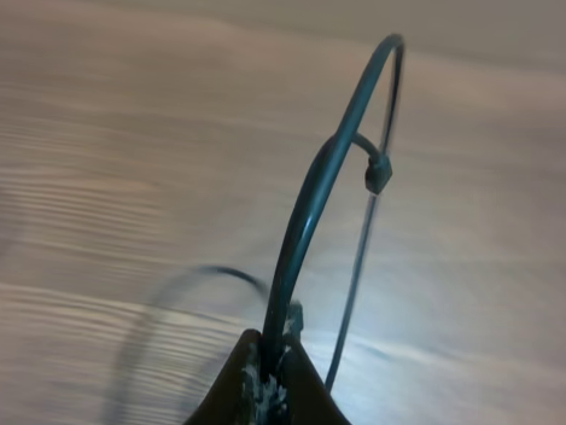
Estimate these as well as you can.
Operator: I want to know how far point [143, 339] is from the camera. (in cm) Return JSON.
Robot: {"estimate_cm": 33.9}
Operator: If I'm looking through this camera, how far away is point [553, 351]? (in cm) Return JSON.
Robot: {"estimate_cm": 36.0}
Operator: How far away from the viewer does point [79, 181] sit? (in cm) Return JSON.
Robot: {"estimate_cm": 39.9}
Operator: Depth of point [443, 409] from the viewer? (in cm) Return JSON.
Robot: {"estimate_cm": 33.3}
